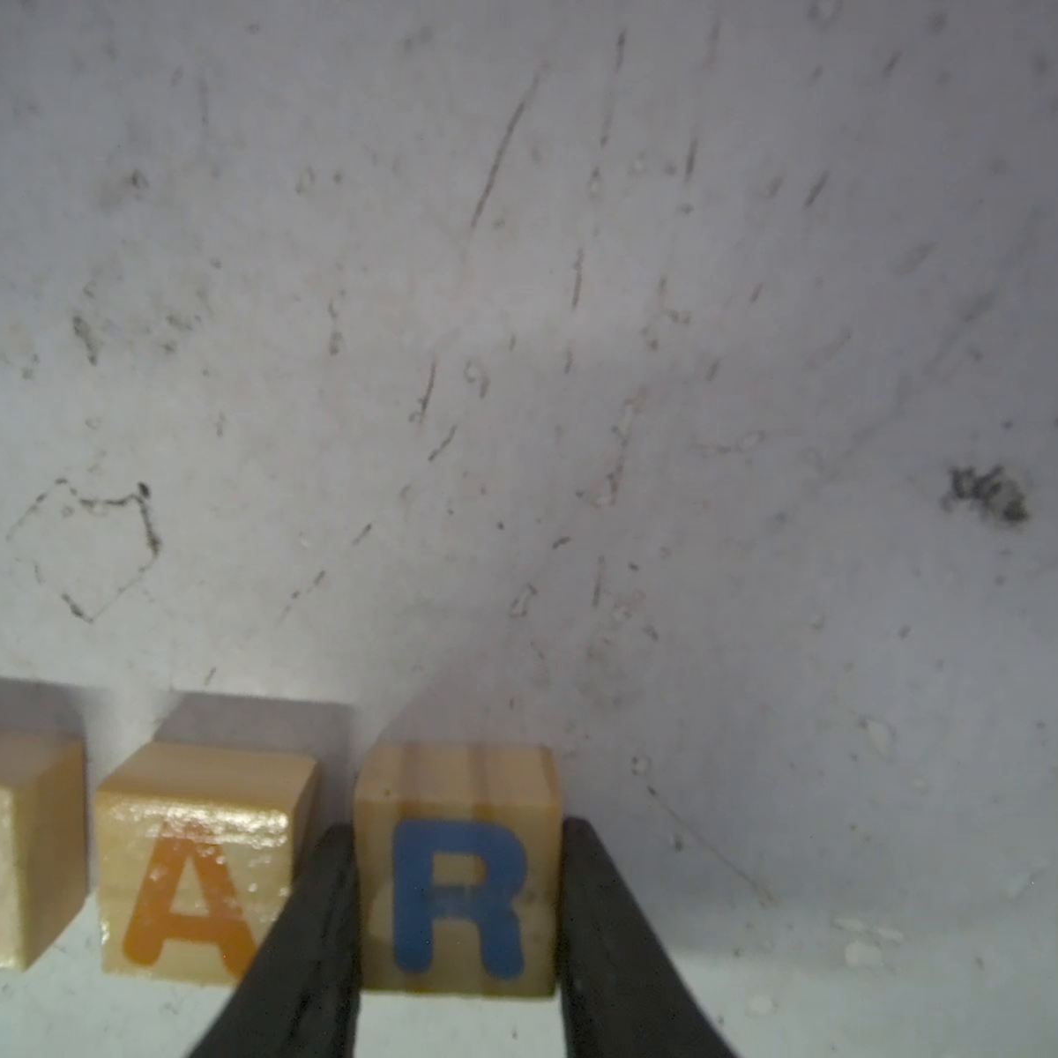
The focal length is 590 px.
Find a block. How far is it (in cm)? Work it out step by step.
Pixel: (454, 809)
Endpoints: (358, 865), (558, 873)
Size in pixels = √((558 - 358)² + (873 - 865)²) = 200 px
Real size ≈ 2.8 cm
Depth = focal length × real size / size in pixels = 590 × 2.8 / 200 = 8.3 cm
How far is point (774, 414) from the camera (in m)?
0.087
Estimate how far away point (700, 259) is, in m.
0.084
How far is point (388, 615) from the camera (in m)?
0.095
